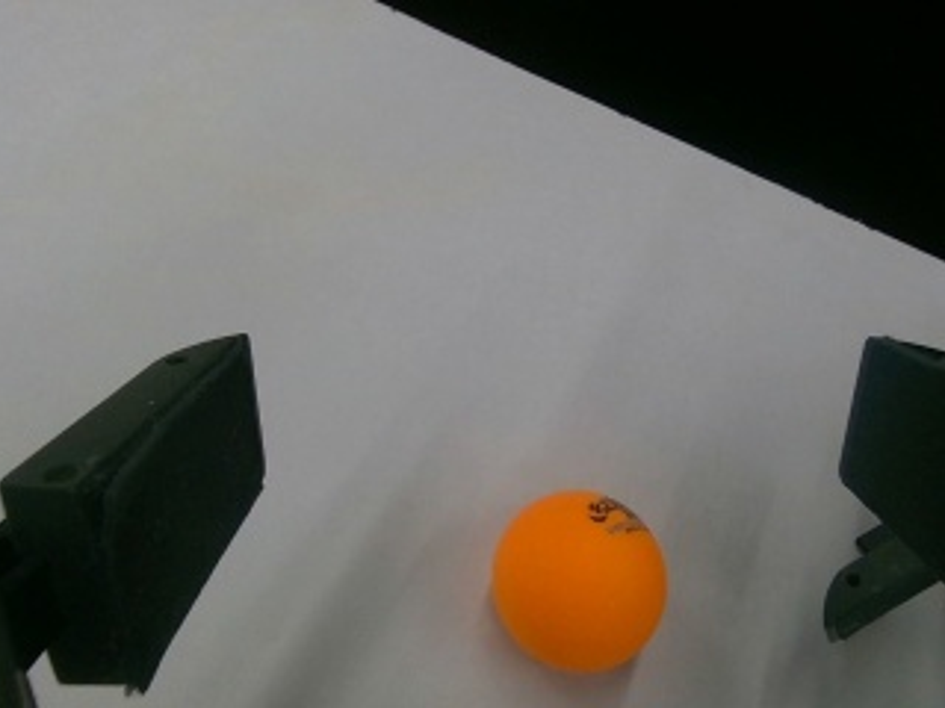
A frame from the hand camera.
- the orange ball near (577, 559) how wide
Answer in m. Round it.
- around 0.04 m
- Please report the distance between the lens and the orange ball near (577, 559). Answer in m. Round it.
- around 0.13 m
